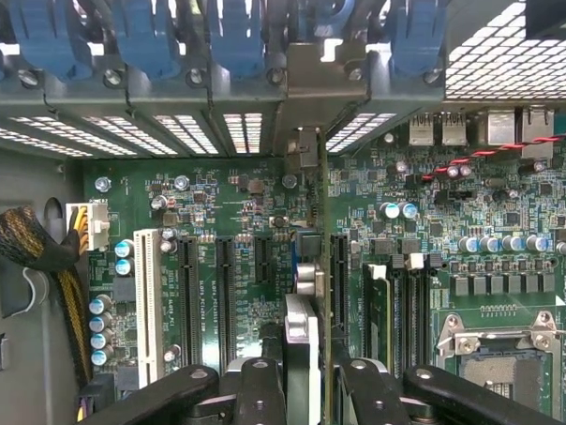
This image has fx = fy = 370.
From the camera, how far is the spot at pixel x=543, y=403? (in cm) 21.6 cm.
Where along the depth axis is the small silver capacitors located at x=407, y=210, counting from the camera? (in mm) 206 mm.
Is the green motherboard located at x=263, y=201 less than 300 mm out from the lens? Yes.
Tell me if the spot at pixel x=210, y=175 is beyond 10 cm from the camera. Yes.
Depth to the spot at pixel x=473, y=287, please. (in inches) 8.2 in.
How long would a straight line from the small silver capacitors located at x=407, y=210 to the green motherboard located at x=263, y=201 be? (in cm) 8.0 cm.
